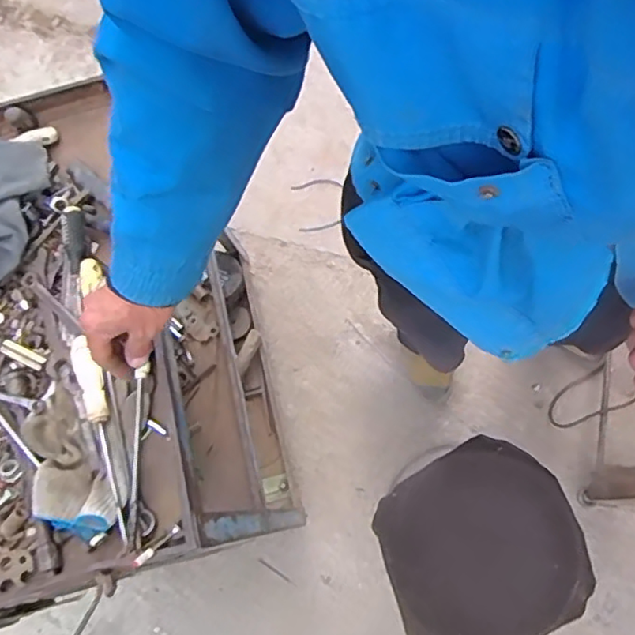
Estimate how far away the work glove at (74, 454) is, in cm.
67.5
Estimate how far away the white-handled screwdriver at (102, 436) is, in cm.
68.2
